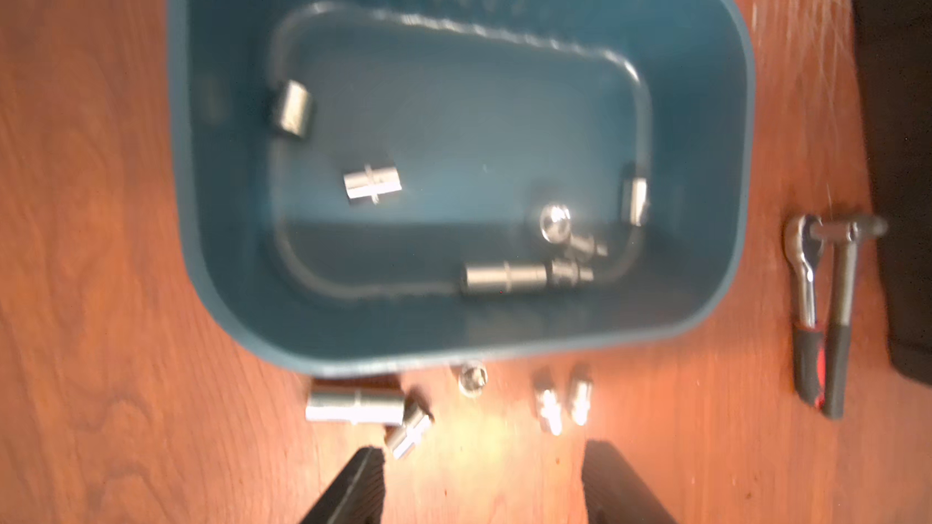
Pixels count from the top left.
The lateral offset of the box at (734, 143) from the gripper fingertips is 13.1 cm right.
The side-to-side move that centers the gripper on the ratchet wrench at (806, 305) is 25.9 cm right.
Along the tool axis, the box at (734, 143) sits beyond the tool tip by 13.7 cm.
Along the camera's viewing axis, the ratchet wrench at (806, 305) is 30.3 cm out.
From the hand camera's perspective, the box at (734, 143) is offset from the gripper centerline by 4.1 cm up.
